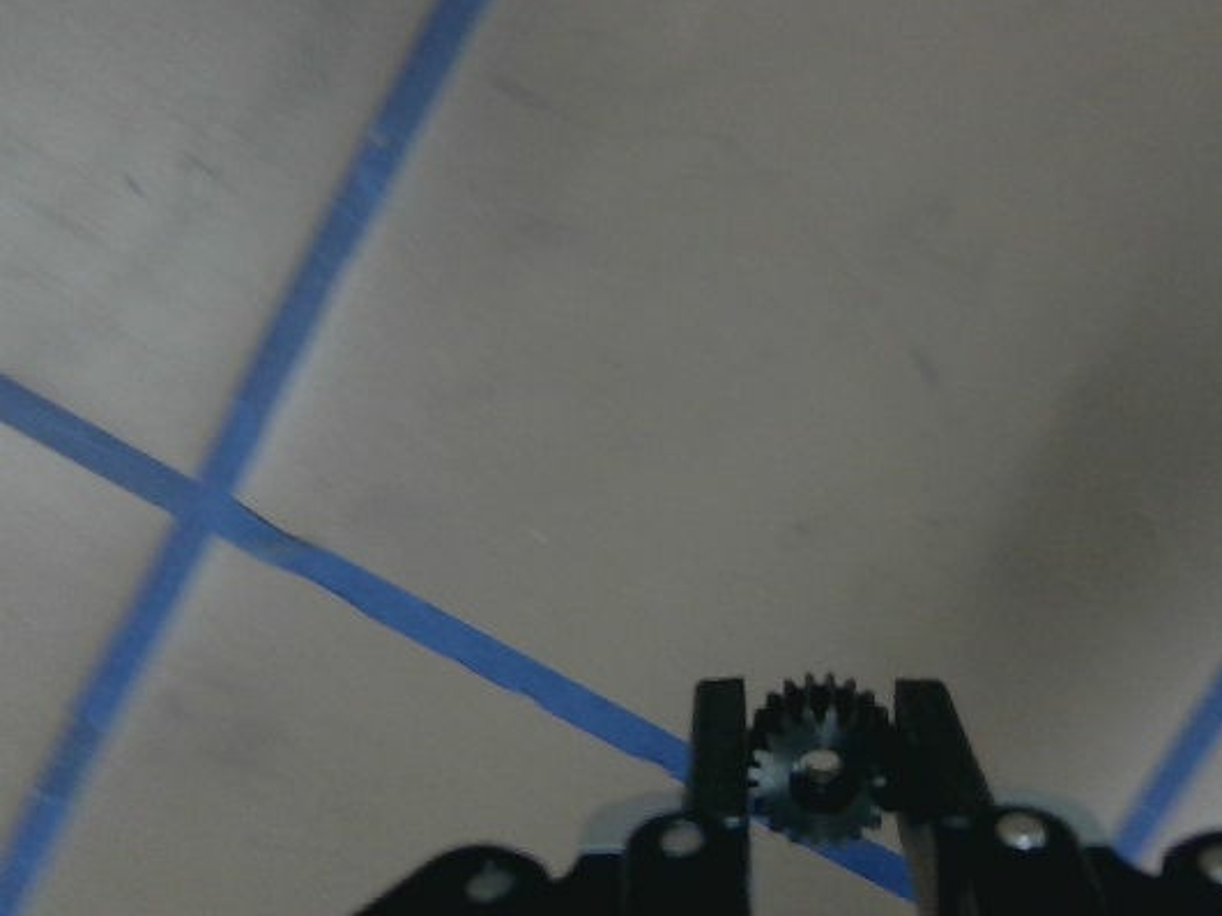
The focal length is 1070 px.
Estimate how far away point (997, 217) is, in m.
0.249
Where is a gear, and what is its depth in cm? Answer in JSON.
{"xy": [815, 730], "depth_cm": 14.1}
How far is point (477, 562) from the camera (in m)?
0.257
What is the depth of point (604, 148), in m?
0.243
